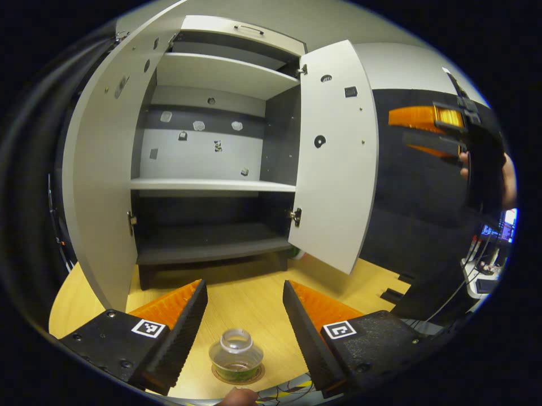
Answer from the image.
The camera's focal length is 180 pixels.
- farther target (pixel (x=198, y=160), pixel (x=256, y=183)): Pixel (x=198, y=160).
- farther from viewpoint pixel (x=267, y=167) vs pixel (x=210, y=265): Pixel (x=267, y=167).
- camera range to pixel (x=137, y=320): 0.054 m.
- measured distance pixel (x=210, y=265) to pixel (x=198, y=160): 0.430 m.
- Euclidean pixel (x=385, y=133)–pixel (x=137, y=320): 1.320 m.
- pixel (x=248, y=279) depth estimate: 0.508 m.
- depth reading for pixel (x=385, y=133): 0.916 m.
